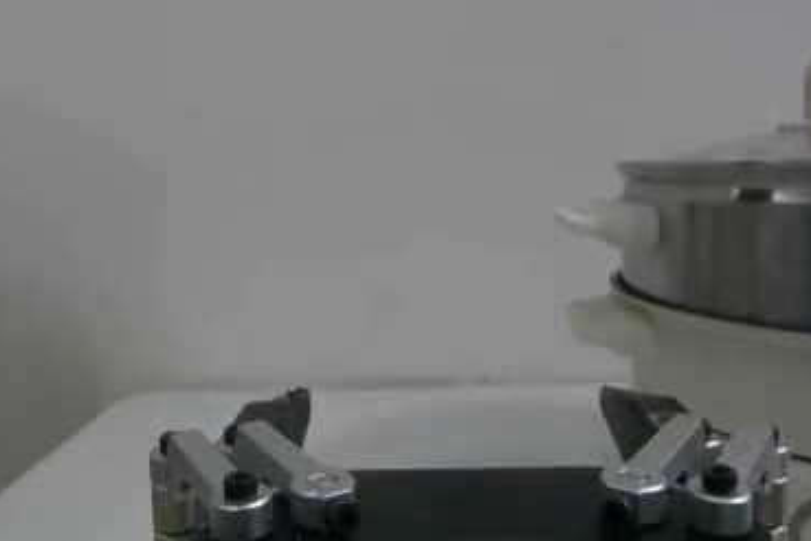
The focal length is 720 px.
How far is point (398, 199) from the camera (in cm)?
71.2
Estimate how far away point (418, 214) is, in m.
0.713
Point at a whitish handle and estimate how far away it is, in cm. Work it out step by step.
Position in the image: (620, 223)
Edge pixels: (563, 224), (658, 224)
Apparent size = 658 − 563 = 95 px
Actual size ≈ 4.9 cm
Distance from the camera = focal length × actual size / apparent size = 720 × 4.9 / 95 = 37.1 cm
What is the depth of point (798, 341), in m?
0.304
